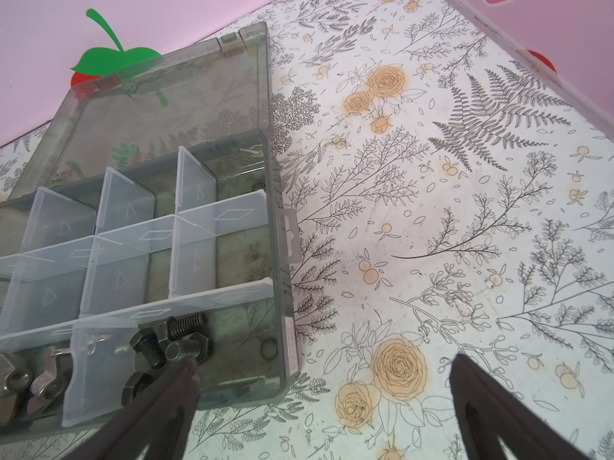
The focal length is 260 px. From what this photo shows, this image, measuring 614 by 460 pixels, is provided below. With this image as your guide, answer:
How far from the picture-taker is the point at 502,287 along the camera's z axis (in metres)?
0.187

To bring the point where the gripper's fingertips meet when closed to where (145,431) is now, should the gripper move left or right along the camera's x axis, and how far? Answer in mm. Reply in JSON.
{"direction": "left", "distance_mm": 51}

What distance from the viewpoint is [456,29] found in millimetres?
279

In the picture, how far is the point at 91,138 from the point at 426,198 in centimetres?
43.3

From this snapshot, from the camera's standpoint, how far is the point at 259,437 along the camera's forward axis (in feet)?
0.649

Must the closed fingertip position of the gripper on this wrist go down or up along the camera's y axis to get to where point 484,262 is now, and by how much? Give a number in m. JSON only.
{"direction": "up", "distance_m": 0.025}

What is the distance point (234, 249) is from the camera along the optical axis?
10.02 inches

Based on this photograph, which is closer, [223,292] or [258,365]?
[223,292]

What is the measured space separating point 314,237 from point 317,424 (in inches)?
5.32

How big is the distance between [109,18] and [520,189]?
1.733 ft

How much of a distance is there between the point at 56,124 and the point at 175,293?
13.60 inches

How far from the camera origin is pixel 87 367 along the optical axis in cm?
19.7

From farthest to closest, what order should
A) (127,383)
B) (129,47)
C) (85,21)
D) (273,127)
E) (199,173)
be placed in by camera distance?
(129,47) → (85,21) → (273,127) → (199,173) → (127,383)

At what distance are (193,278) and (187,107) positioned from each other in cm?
23.0

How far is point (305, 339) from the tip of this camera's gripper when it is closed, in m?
0.121

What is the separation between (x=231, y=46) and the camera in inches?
14.12

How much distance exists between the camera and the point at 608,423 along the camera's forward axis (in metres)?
0.148

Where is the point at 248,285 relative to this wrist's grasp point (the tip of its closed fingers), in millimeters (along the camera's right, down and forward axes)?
(-46, -15, 81)

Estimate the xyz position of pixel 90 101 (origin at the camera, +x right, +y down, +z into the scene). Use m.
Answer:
(-0.315, -0.176, 0.398)

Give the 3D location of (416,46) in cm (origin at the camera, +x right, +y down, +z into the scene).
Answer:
(12.6, -19.8, 28.5)

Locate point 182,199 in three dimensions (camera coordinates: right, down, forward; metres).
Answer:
(-0.102, -0.024, 0.222)

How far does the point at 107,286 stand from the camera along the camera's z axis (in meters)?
0.225

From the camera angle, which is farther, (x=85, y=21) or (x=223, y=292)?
(x=85, y=21)

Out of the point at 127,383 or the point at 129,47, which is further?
the point at 129,47

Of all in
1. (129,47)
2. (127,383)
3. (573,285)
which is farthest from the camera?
(129,47)

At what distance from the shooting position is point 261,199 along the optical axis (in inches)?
8.19
